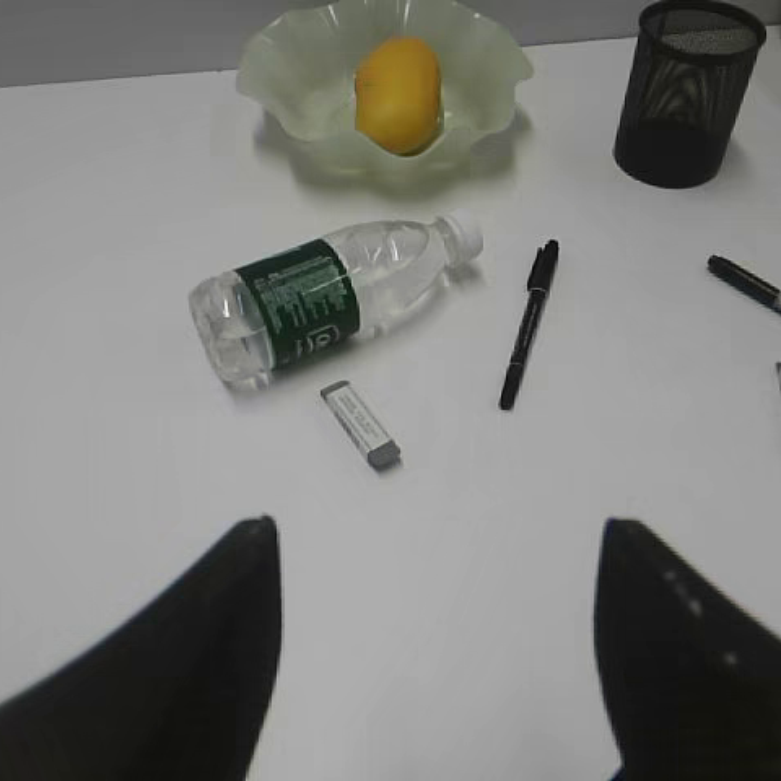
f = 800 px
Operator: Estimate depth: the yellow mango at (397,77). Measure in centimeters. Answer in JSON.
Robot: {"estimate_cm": 56.0}
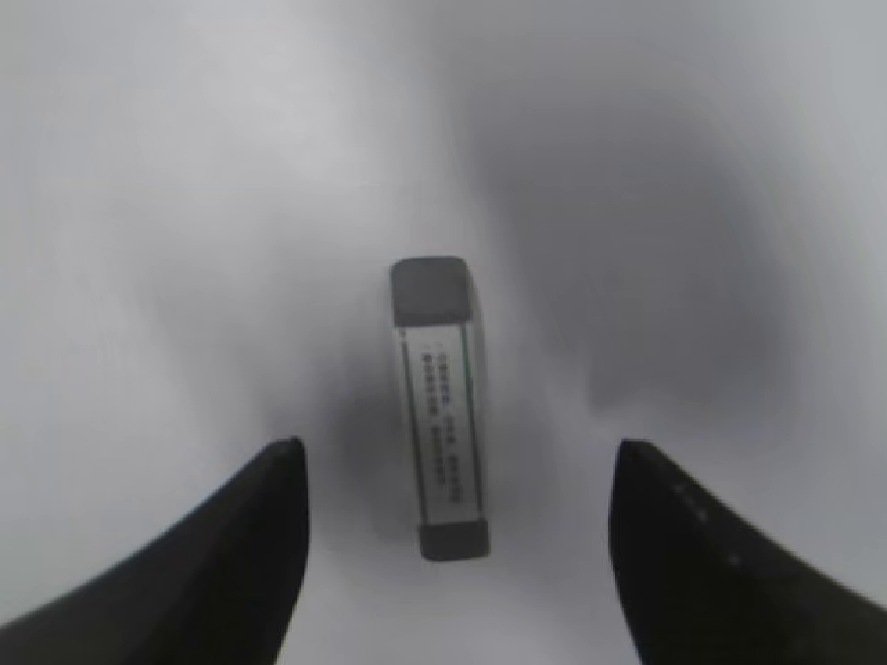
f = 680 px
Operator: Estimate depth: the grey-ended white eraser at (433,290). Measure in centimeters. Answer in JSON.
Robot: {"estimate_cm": 13.6}
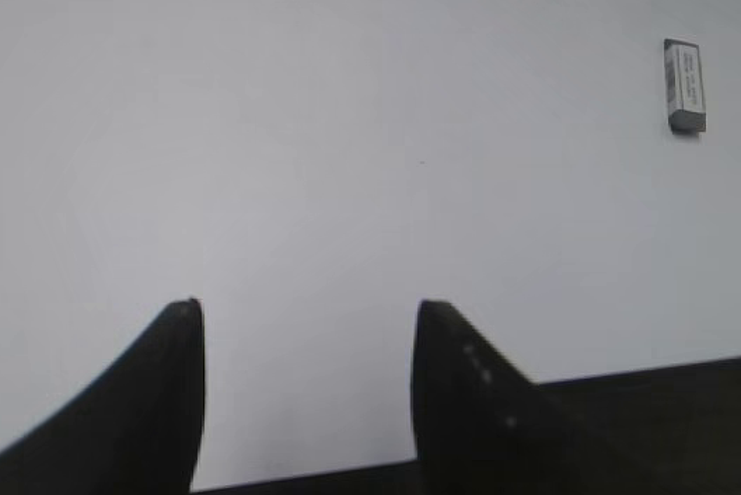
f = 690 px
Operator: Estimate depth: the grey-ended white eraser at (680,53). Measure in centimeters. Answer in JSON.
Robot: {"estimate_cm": 39.2}
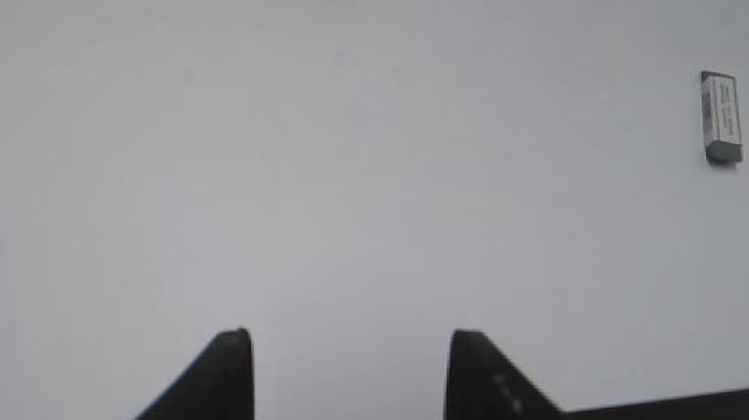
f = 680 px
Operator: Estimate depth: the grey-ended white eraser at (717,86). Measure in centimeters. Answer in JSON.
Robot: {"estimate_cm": 39.2}
